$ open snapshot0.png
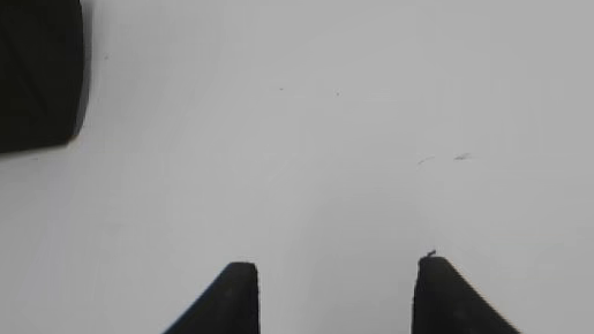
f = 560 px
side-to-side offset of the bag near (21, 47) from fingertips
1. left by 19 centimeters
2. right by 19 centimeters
1
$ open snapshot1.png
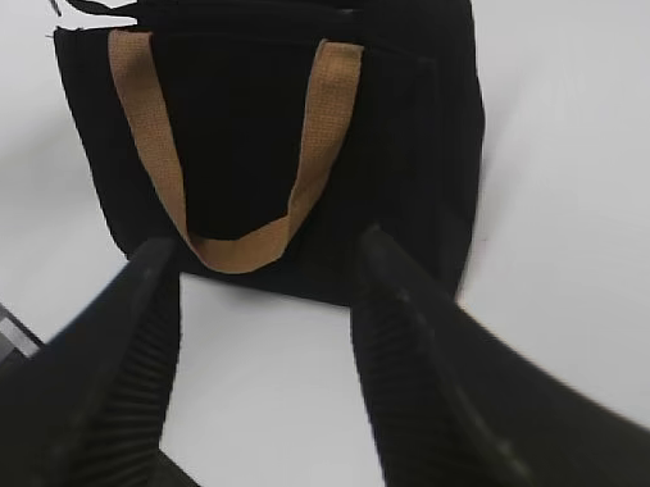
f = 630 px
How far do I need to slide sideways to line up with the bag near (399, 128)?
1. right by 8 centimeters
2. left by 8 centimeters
1
